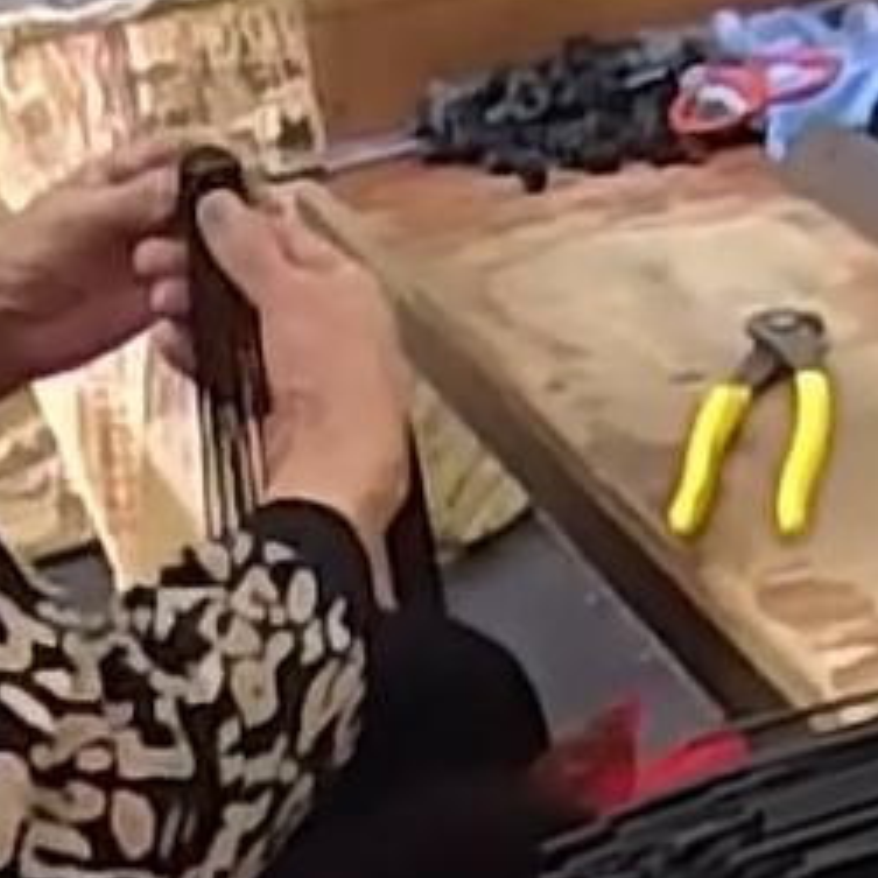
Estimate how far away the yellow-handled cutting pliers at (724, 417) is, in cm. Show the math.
Opposite edges: (762, 310), (696, 540)
Actual size across the line of sight ≈ 8.4 cm
Size in pixels = sqrt((762 - 696)^2 + (540 - 310)^2) = 239 px
Focal length ≈ 2320 px
Distance = focal length * actual size / size in pixels = 2320 * 8.4 / 239 = 81.5 cm
